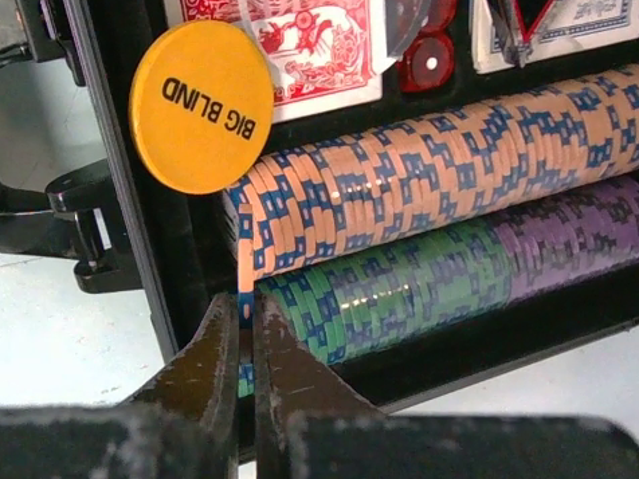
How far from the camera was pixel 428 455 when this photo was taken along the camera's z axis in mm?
34

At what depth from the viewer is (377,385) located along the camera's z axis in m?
0.220

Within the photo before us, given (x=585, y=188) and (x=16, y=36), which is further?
(x=585, y=188)

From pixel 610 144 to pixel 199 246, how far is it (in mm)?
145

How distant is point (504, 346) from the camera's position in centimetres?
23.7

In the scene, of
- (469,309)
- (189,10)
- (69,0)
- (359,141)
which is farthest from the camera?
(469,309)

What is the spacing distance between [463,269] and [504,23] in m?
0.084

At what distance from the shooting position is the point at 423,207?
0.192m

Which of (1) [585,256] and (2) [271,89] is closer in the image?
(2) [271,89]

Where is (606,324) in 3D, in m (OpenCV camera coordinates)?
(0.116, 0.035, 0.251)

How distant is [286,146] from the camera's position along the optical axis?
189 millimetres

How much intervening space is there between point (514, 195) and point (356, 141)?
0.195 feet

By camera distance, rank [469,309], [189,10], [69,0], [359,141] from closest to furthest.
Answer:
[69,0], [189,10], [359,141], [469,309]

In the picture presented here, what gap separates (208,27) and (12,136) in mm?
77

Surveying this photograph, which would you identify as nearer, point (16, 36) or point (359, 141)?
point (16, 36)

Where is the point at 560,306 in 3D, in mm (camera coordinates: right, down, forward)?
(97, 27, 248)

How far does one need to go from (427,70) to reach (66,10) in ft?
0.388

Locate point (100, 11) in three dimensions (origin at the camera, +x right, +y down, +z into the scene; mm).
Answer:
(-52, -54, 131)

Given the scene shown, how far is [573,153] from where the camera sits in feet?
0.677

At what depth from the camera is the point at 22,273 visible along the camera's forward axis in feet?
0.645

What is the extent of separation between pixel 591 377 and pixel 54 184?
12.58 inches

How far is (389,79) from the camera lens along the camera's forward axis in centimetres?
19.4

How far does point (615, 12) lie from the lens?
0.211 m
